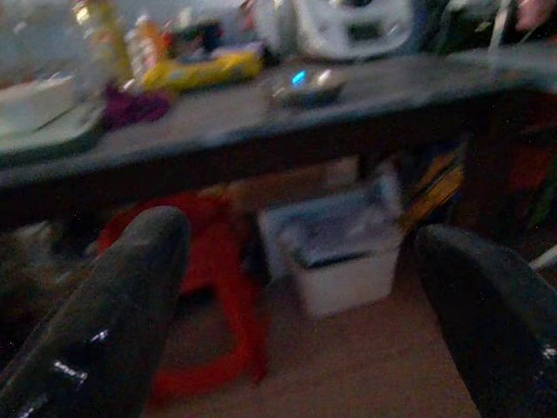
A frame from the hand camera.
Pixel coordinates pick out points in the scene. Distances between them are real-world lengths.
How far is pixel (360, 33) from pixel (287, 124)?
Around 51.5cm.
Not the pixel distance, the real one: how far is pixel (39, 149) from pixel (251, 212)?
Around 63.6cm.
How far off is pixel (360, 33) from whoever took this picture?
Pixel (360, 33) sits about 85.2cm away.
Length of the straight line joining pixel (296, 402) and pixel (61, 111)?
My estimate is 79.6cm.
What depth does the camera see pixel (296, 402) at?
About 84.5cm from the camera.
